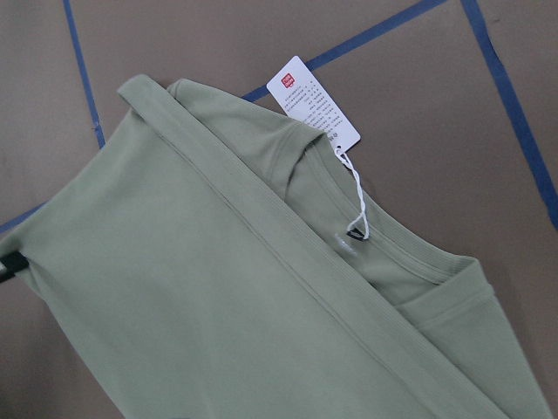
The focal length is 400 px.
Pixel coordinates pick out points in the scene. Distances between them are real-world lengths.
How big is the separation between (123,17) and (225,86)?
165mm

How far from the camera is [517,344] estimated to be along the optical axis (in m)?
0.290

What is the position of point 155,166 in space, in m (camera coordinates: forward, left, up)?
(0.420, 0.129, 0.044)

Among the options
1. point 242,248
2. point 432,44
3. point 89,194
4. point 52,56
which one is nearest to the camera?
point 432,44

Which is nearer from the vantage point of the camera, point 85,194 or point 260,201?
point 260,201

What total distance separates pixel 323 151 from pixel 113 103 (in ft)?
0.839

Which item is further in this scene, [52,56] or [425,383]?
[52,56]

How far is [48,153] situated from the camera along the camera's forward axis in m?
0.496

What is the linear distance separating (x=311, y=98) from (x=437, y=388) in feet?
0.847

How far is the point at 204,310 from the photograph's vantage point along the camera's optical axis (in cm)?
38.5

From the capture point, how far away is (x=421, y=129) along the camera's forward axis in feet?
1.058

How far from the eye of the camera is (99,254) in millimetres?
427

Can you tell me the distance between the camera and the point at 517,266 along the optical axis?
0.293 meters

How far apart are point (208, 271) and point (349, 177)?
15.9 centimetres

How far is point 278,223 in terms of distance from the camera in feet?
1.181

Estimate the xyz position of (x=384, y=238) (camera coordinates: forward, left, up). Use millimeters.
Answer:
(329, -86, -25)

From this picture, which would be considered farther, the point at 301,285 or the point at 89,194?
the point at 89,194

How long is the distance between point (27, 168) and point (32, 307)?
17.5 cm

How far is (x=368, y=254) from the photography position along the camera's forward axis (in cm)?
33.4

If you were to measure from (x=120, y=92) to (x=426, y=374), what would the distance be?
1.339 feet

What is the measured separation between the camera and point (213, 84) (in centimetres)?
39.9

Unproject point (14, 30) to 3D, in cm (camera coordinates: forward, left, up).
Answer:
(53.5, 35.5, 23.7)

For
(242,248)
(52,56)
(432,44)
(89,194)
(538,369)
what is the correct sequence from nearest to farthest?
(538,369), (432,44), (242,248), (89,194), (52,56)
